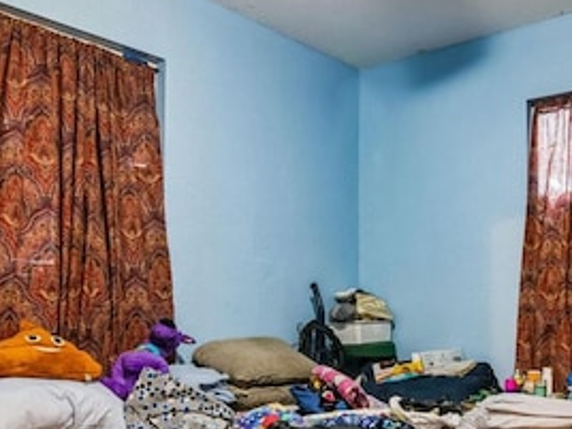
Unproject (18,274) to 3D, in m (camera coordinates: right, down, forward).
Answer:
(-1.07, 0.27, 2.71)

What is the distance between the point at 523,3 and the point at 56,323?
9.38ft

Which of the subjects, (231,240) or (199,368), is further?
(231,240)

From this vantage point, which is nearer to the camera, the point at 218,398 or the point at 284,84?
the point at 218,398

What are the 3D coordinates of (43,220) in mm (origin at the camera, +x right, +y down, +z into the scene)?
(-1000, 51, 2816)

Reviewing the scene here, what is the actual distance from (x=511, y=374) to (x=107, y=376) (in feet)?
7.19

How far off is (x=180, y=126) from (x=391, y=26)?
1.40m

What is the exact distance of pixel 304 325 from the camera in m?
3.80

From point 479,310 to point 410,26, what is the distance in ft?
5.78

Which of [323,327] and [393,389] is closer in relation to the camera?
[393,389]

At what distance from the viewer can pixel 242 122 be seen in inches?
143

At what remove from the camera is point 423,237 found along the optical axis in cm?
390

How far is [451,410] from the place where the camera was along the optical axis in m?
2.48

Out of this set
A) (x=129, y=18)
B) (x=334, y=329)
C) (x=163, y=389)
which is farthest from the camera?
(x=334, y=329)

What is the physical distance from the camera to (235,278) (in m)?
3.51

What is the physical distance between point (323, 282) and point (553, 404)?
231 cm

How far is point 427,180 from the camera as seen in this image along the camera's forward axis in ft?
12.9

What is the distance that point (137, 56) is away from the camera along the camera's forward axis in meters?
3.30

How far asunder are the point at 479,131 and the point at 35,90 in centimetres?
239

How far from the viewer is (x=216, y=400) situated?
2633 millimetres

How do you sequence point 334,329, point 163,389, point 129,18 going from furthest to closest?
point 334,329
point 129,18
point 163,389

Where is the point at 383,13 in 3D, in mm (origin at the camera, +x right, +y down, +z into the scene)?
(584, -1126, 3564)

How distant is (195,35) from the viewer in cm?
349
